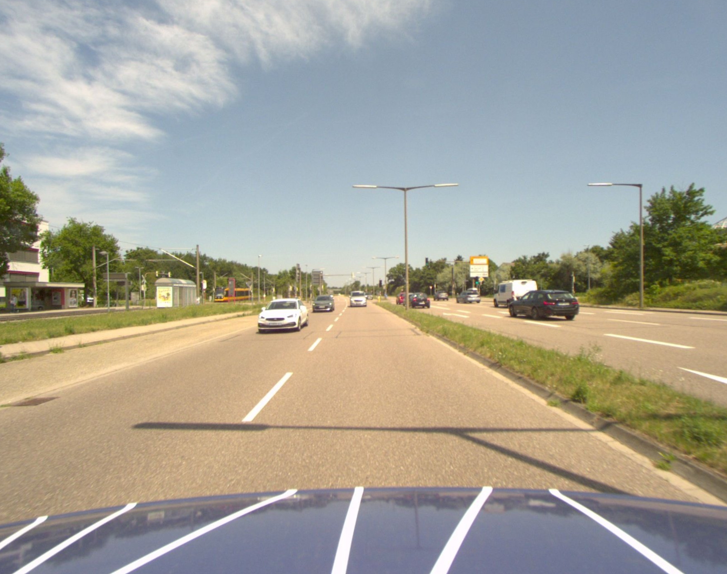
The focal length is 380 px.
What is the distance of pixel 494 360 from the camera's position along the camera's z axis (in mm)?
7875

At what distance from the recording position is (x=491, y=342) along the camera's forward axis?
10.3 metres

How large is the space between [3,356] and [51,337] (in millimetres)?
3153

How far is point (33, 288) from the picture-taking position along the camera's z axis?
3645cm

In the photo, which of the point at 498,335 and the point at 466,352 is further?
the point at 498,335

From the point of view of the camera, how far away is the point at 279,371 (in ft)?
27.8

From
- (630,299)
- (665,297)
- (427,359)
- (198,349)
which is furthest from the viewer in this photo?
(630,299)

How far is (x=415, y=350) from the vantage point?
11.0 metres

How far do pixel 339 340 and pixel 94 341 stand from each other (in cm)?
839

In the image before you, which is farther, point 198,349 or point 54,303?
point 54,303

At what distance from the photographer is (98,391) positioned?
7.12m

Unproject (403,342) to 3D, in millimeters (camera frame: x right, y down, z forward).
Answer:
(1345, 1886, 12780)

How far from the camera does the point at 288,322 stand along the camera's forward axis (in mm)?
15744

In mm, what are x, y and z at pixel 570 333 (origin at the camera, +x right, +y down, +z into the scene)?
(7230, 1668, 13337)

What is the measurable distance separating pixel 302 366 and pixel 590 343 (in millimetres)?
8210

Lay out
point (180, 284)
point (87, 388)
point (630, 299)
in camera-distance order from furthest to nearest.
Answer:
point (180, 284) → point (630, 299) → point (87, 388)

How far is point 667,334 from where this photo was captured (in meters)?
12.6

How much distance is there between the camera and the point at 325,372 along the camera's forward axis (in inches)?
323

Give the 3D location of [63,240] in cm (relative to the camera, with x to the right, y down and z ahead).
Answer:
(-3336, -514, 4199)

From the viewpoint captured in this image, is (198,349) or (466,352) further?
(198,349)

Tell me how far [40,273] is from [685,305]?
69.8 meters

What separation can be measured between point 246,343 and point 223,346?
2.97ft

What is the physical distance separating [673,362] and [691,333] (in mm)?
6626
